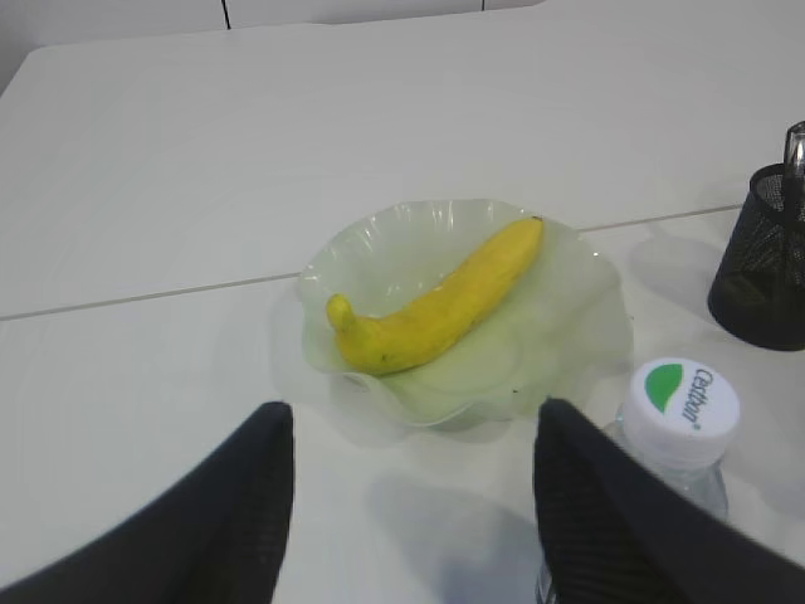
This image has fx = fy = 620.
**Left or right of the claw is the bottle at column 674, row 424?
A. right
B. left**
A.

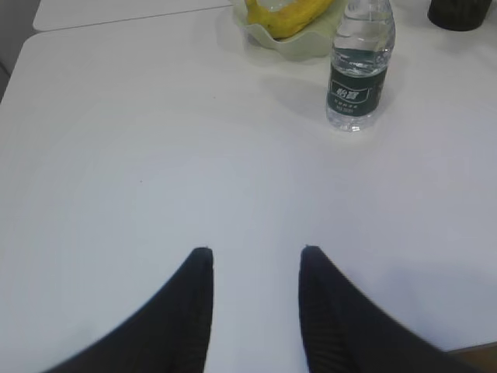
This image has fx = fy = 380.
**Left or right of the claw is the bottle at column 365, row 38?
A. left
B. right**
B.

